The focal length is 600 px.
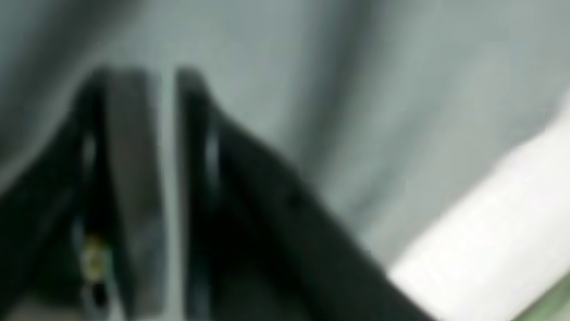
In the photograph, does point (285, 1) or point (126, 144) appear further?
point (285, 1)

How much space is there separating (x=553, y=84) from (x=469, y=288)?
0.16 metres

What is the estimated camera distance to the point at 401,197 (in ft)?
0.94

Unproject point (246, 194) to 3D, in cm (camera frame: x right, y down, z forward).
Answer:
(-0.6, 0.5, 8.5)

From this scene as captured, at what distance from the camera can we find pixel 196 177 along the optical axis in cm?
9.1

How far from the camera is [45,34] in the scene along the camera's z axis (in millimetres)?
119

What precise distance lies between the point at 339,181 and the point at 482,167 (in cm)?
12.8

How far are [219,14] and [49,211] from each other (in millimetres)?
89

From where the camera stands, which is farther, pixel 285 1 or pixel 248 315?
pixel 285 1

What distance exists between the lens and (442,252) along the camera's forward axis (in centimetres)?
36.6

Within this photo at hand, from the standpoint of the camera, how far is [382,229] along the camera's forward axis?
0.948 feet

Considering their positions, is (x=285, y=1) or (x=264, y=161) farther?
(x=285, y=1)

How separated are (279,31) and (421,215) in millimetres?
171

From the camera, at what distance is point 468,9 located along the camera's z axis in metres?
0.24

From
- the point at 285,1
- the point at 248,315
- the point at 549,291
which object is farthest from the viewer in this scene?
the point at 549,291

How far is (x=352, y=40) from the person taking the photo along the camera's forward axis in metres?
0.20

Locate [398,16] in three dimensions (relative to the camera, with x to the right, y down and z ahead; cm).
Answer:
(3.7, -4.8, 21.3)

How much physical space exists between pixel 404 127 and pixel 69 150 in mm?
185

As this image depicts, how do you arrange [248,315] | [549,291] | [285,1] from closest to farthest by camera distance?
[248,315]
[285,1]
[549,291]

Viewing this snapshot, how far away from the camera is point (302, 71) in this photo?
0.619 feet

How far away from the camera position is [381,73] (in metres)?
0.22

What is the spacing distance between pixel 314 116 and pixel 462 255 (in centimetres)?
22.2

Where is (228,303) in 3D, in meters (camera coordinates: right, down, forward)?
(-0.009, 0.023, 0.097)
